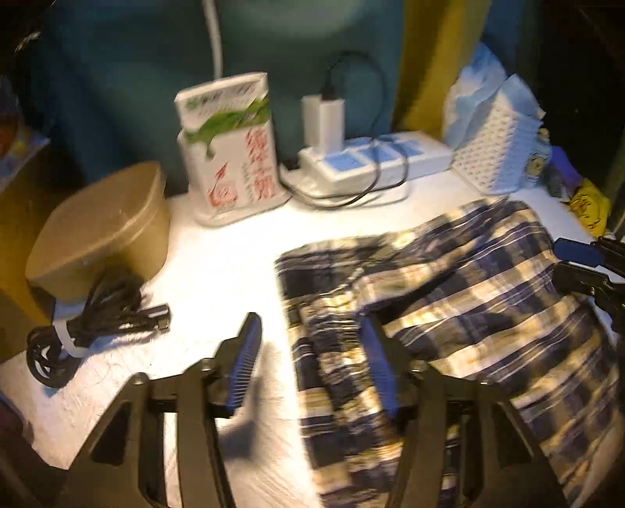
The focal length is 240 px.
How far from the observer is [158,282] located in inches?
6.34

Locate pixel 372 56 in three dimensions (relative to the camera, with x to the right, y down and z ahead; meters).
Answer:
(0.059, -0.188, 0.159)

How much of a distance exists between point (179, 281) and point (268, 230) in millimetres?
82

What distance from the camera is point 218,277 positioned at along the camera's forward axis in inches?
6.47

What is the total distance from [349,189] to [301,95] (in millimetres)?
104

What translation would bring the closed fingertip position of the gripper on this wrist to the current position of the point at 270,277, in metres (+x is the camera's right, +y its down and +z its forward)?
(-0.026, -0.021, 0.033)

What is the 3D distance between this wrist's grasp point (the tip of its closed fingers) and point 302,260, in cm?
3.8

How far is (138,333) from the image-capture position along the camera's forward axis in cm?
13.3

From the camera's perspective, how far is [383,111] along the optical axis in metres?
0.226

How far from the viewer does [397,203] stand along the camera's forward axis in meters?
0.212

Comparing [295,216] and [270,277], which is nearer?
[270,277]

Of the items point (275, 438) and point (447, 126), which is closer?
point (275, 438)

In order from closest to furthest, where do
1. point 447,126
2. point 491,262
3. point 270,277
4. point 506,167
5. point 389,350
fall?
point 389,350 → point 491,262 → point 270,277 → point 506,167 → point 447,126

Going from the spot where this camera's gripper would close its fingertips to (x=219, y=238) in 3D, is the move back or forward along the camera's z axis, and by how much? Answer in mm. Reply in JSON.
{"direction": "forward", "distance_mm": 59}

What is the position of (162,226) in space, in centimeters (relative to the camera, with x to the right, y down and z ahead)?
(-11.8, -2.6, 16.8)

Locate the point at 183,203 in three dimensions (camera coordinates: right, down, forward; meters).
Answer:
(-0.132, -0.058, 0.224)

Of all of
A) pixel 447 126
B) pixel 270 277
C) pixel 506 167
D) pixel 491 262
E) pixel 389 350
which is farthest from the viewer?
pixel 447 126

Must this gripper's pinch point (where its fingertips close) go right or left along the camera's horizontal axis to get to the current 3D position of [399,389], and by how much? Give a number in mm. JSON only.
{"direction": "right", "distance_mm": 30}

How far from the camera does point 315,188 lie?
21.3 cm

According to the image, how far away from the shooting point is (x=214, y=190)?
176 mm

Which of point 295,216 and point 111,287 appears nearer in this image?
point 111,287

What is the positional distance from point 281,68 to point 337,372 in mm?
232

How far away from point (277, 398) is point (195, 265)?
116 millimetres

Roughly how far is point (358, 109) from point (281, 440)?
28.5 centimetres

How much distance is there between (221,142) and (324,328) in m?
0.142

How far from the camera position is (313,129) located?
0.695ft

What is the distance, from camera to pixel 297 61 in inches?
6.21
